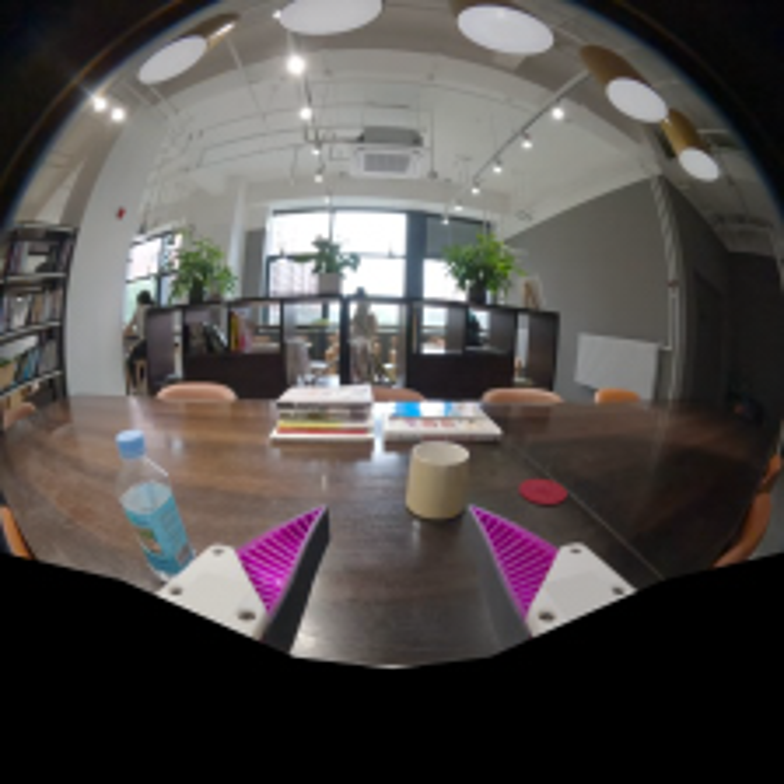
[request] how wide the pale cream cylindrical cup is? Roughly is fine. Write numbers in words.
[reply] three inches
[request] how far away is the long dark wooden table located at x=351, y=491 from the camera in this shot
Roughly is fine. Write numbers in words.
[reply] nineteen inches
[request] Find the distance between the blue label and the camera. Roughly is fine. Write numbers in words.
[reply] eight inches
